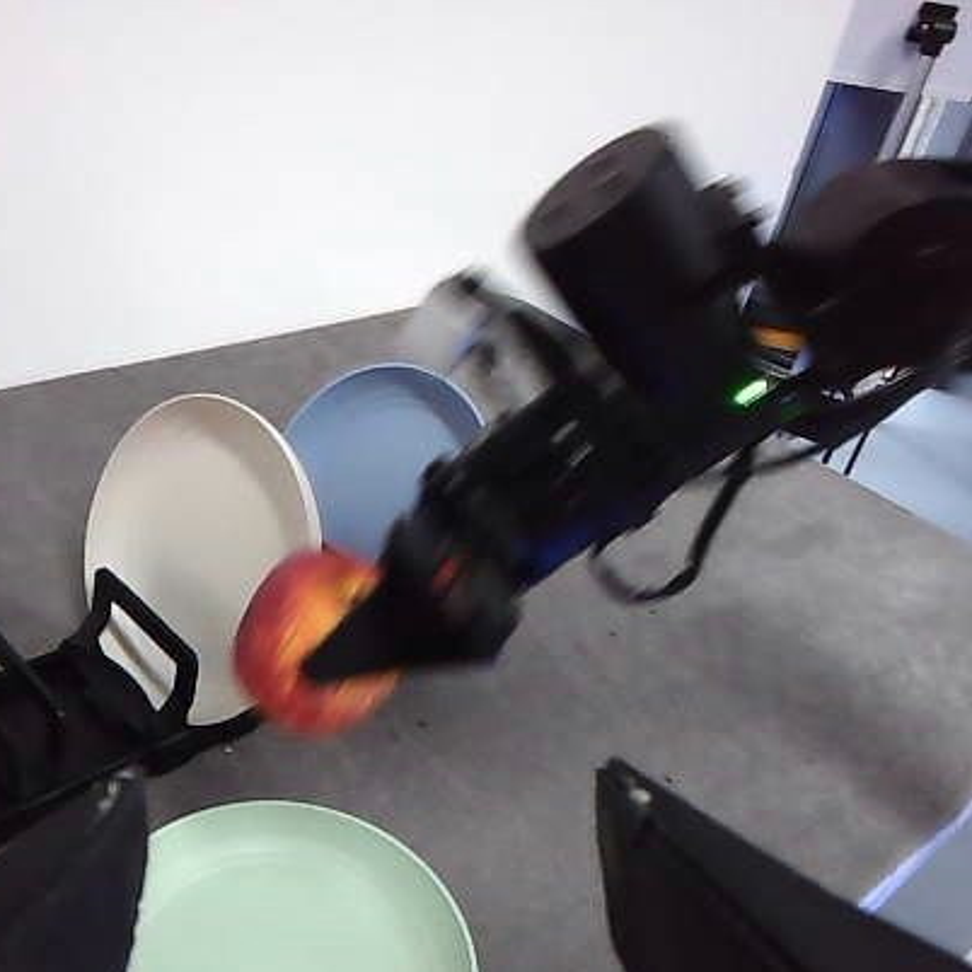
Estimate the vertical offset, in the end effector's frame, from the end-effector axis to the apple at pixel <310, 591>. Down 91 mm
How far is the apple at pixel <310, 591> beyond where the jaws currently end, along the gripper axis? 307 mm
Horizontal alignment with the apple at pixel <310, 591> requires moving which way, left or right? Left
